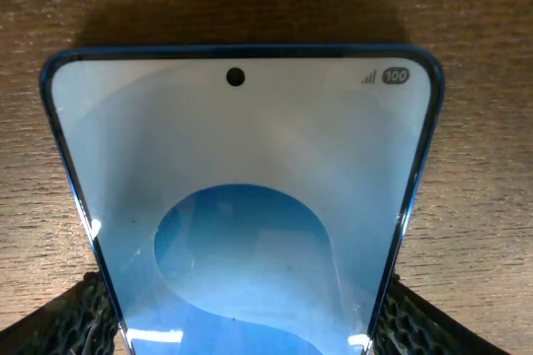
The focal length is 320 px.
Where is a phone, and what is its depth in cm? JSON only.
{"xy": [244, 148], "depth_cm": 6.3}
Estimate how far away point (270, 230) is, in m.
0.072
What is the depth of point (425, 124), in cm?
6.0
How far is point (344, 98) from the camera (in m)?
0.058
